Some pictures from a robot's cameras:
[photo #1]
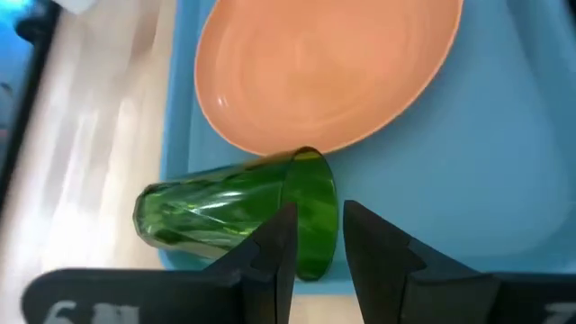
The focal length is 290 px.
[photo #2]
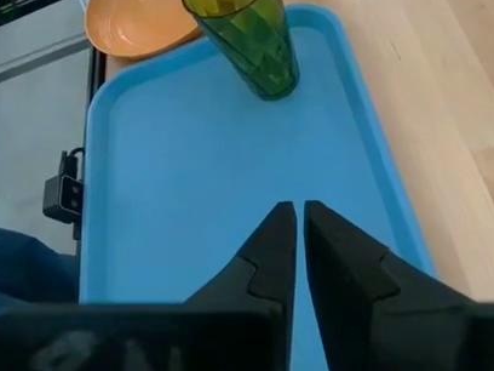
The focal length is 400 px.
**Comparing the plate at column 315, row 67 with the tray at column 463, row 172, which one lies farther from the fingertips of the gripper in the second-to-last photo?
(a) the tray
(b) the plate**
(b) the plate

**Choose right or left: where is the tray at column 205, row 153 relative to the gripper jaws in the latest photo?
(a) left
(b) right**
(a) left

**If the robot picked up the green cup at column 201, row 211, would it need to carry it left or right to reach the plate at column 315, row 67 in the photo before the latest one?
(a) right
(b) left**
(a) right

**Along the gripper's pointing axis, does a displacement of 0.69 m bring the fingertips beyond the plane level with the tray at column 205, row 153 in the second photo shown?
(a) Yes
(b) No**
(a) Yes

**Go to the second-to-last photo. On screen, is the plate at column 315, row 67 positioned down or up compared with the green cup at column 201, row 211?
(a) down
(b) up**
(b) up

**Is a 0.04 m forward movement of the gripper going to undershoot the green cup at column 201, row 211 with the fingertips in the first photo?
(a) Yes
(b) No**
(a) Yes

